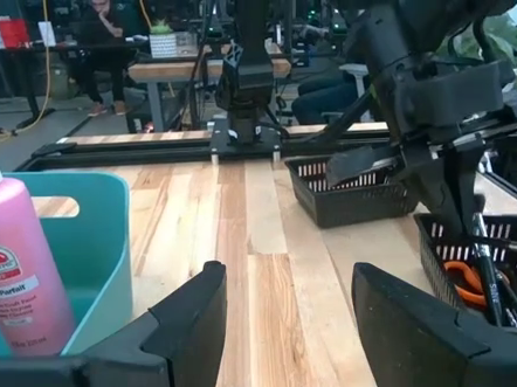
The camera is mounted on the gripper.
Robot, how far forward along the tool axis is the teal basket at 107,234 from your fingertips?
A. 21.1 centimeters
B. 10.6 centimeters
A. 21.1 centimeters
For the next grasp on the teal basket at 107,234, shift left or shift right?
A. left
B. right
A. left
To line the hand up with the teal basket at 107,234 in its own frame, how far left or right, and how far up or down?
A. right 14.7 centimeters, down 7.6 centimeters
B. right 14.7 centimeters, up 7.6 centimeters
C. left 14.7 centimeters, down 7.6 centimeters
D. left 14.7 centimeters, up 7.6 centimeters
C. left 14.7 centimeters, down 7.6 centimeters
